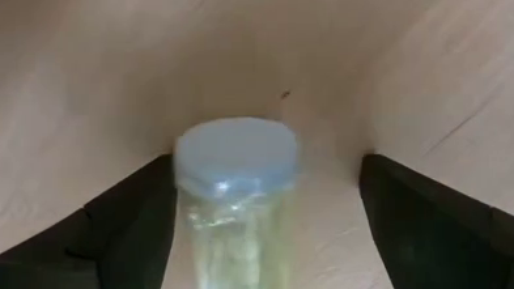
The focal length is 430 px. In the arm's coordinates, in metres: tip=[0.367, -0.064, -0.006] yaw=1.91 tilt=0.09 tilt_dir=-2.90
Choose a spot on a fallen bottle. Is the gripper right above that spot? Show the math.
Fallen bottle: pixel (234, 207)
Going straight down, the gripper lands at: (267, 177)
Offset right in the image ≈ -0.009 m
Offset up in the image ≈ -0.003 m
Image right, in the arm's axes = (cos(yaw), sin(yaw)) = (cos(1.91), sin(1.91)) = (-0.333, 0.943)
Image up, in the arm's axes = (-sin(yaw), cos(yaw)) = (-0.943, -0.333)
Move = offset right · image right + offset up · image up = -0.009 · (-0.333, 0.943) + (-0.003) · (-0.943, -0.333) = (0.006, -0.007) m
Target = tip + move = (0.367, -0.064) + (0.006, -0.007) = (0.373, -0.071) m
Length of the move = √(0.006² + (-0.007)²) = 0.009 m
Lined up (within 0.02 m)? 0.009 < 0.02, so yes
